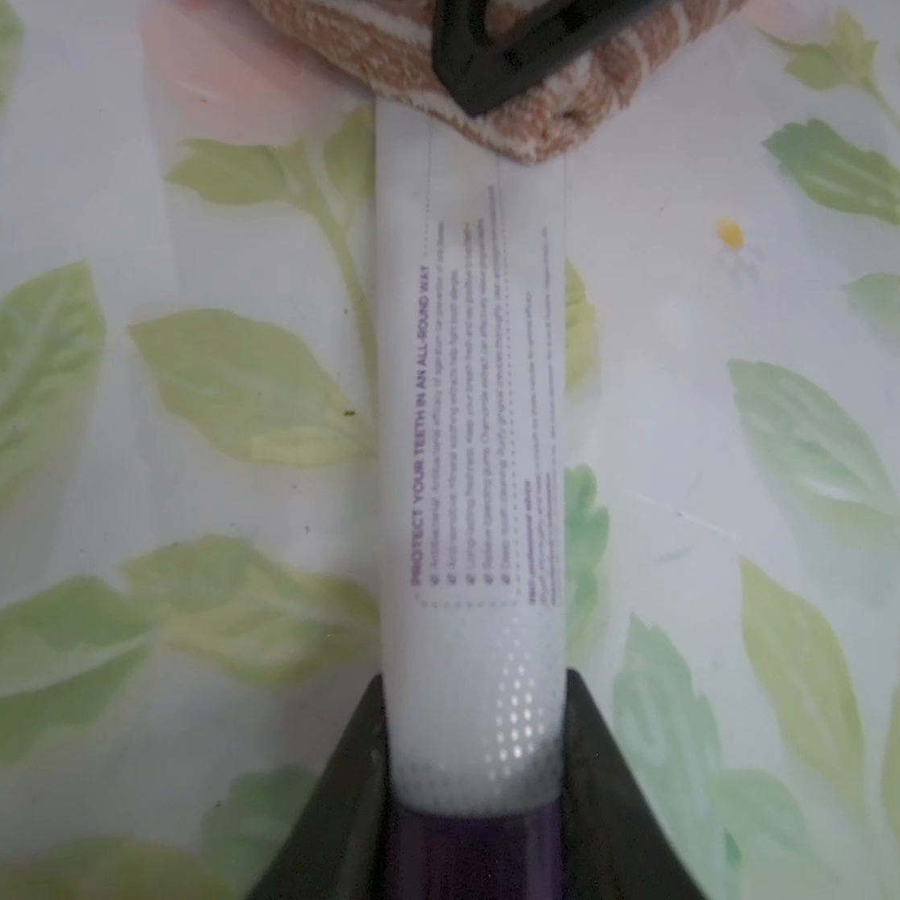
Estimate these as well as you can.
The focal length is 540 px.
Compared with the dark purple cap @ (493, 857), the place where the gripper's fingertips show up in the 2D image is higher.
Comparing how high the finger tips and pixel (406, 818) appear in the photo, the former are higher.
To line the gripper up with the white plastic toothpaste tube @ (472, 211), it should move 0.1 inches to the left and 2.7 inches up.
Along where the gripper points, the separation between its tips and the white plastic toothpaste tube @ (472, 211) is 2.3 inches.
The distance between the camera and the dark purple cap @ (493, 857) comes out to 2.8 inches.
